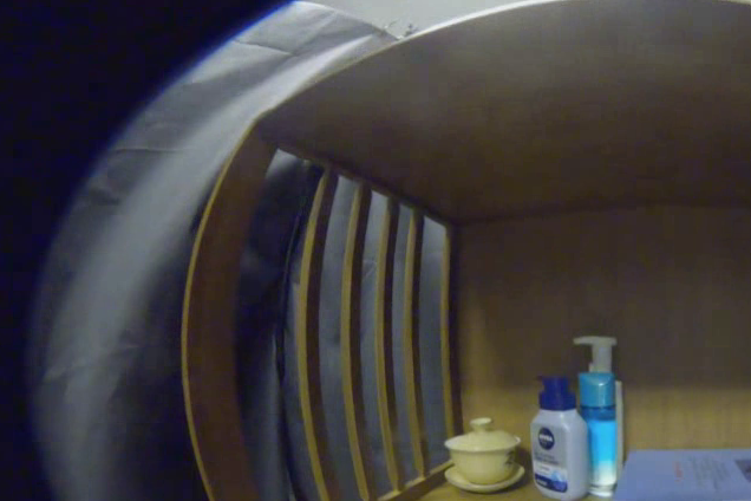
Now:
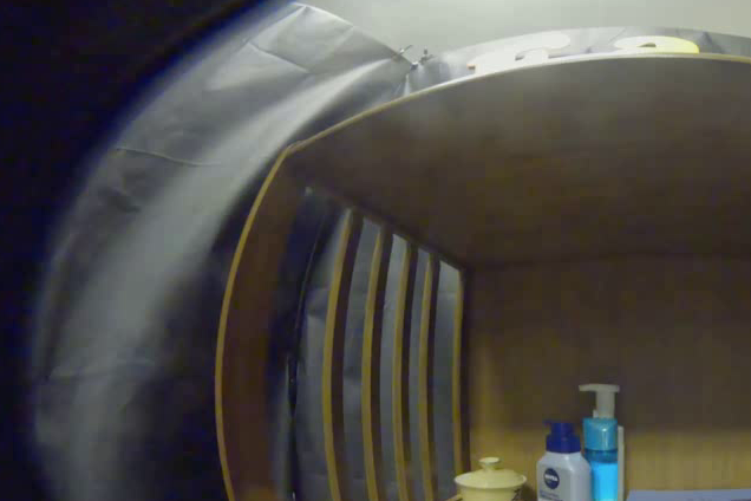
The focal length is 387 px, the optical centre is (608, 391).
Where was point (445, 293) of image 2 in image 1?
[430, 250]
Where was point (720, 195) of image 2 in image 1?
[721, 137]
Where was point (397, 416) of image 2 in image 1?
[380, 379]
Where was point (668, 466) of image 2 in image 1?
[670, 424]
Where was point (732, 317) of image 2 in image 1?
[735, 267]
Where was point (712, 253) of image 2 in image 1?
[712, 200]
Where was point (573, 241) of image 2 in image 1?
[563, 189]
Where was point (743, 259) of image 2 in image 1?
[745, 207]
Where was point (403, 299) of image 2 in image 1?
[383, 256]
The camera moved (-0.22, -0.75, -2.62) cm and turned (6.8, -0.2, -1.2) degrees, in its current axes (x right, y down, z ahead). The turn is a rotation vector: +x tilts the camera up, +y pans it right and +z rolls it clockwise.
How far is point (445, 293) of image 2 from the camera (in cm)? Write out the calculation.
Match in image 1: (430, 250)
Lens distortion: too large to triangulate
Estimated depth ≈ 46.0 cm
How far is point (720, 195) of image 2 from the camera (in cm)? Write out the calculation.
Match in image 1: (721, 137)
Lens distortion: too large to triangulate
Estimated depth ≈ 30.4 cm
